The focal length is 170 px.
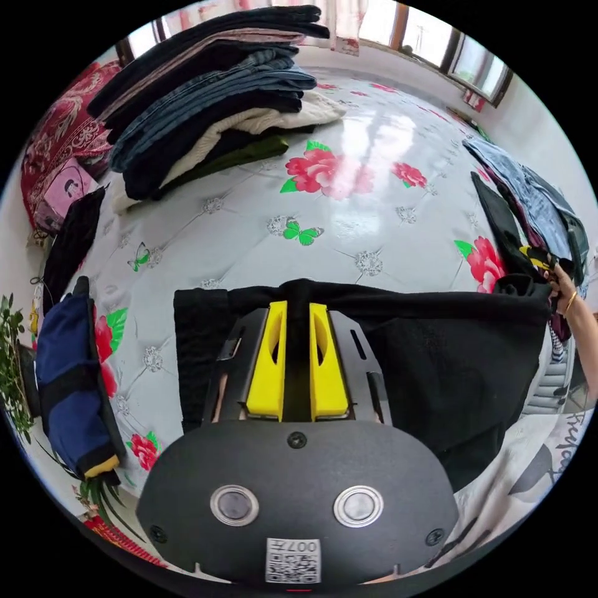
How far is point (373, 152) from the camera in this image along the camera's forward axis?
0.265m

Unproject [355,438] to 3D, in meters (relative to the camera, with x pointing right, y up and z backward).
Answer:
(0.018, -0.044, -0.045)

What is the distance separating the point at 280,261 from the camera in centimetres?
20.5

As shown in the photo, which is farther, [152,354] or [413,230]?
[413,230]

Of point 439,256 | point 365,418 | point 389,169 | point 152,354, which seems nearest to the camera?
point 365,418

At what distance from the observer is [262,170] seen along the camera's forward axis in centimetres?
24.4

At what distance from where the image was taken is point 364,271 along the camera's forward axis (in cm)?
20.4

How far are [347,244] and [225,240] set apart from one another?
6.34 inches

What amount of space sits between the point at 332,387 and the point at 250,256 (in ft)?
0.599

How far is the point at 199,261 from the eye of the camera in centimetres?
20.4

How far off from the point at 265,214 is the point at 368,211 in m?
0.148

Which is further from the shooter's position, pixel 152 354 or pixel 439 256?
pixel 439 256

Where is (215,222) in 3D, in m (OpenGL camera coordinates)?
(-0.122, 0.116, -0.219)

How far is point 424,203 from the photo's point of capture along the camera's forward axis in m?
0.236

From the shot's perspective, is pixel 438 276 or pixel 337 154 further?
pixel 337 154

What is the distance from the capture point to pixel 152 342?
17.9cm

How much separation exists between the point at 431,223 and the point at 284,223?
0.240m

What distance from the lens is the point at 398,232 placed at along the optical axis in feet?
0.716

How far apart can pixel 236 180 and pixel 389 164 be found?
0.294 meters

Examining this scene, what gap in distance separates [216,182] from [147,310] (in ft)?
0.762

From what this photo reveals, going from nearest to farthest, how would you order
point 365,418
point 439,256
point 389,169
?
point 365,418 → point 439,256 → point 389,169

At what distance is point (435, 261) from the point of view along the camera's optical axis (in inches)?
8.24

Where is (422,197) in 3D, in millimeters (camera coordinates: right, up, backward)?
(224, 194, -240)
